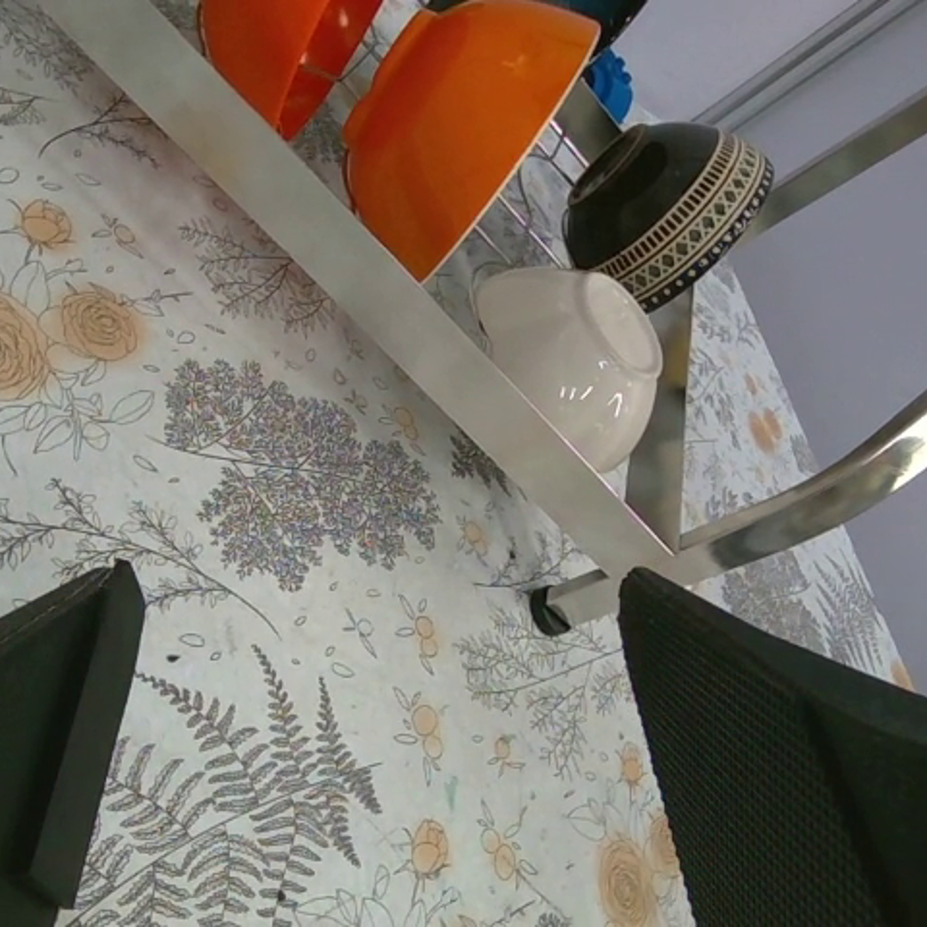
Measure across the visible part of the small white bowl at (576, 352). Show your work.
Physical size ~ 8.6 cm
Edges: (508, 271), (648, 420)
Size in the image = sqrt((648 - 508)**2 + (420 - 271)**2) = 204 px
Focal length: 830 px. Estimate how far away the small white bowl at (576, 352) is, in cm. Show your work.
Distance from the camera = focal length * physical size / size in the image = 830 * 8.6 / 204 = 35.0 cm
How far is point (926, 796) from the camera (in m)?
0.06
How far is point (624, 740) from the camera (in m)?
0.39
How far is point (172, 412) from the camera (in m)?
0.29
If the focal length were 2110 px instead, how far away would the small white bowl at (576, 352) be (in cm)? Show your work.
Distance from the camera = focal length * physical size / size in the image = 2110 * 8.6 / 204 = 89.0 cm
